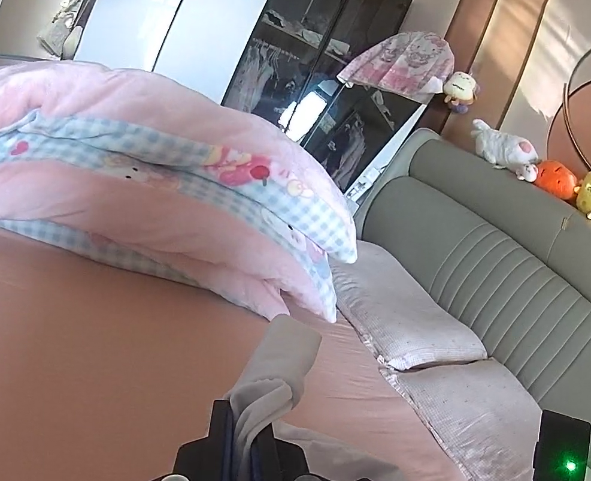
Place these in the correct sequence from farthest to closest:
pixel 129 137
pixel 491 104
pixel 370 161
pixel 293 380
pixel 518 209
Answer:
pixel 370 161, pixel 491 104, pixel 518 209, pixel 129 137, pixel 293 380

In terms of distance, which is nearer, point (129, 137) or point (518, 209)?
point (129, 137)

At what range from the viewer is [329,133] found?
214.1cm

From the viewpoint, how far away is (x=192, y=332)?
0.559 meters

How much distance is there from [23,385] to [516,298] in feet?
3.654

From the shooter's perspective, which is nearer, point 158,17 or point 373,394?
point 373,394

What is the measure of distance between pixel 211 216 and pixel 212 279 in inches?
5.10

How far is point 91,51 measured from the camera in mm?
1375

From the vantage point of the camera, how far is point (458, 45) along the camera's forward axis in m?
1.556

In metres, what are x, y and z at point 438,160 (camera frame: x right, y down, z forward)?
(0.570, -0.335, 1.383)

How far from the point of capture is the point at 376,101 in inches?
86.53

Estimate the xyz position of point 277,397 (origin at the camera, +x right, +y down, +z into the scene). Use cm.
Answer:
(-0.5, 5.1, 11.3)

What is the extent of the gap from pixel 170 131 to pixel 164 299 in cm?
28.7

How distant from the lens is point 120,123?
52.9cm

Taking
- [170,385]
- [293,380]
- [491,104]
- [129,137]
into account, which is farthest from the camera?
[491,104]

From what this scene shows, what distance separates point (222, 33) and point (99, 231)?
1.491 meters

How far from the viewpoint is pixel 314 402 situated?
538 mm

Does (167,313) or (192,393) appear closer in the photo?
(192,393)

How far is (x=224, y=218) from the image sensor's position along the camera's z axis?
1.947 feet

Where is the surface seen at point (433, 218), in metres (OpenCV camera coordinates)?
(0.493, -0.093, 1.258)

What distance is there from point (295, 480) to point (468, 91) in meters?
1.684

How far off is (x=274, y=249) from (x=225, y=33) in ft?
4.849

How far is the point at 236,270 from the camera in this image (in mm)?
633
